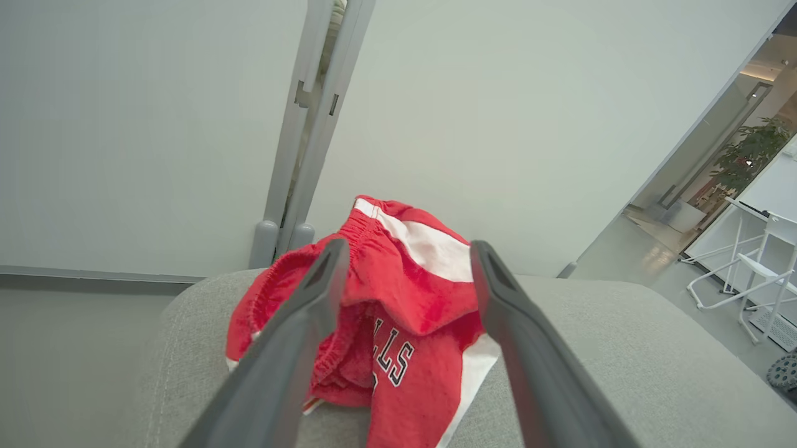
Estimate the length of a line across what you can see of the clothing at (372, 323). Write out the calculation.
Actual size ≈ 14.6 cm
Endpoints: (326, 401), (435, 219)
Size in the image = √((435 - 326)² + (401 - 219)²) = 212 px
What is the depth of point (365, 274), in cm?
16.0
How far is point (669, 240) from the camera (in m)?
2.698
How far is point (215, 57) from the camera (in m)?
0.393
